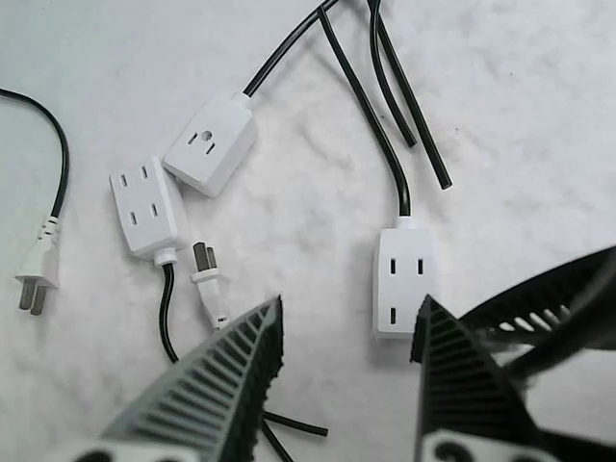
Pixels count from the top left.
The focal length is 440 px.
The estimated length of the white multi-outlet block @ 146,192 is 5 cm.
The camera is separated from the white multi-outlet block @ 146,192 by 20 cm.
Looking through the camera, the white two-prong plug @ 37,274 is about 20 cm away.
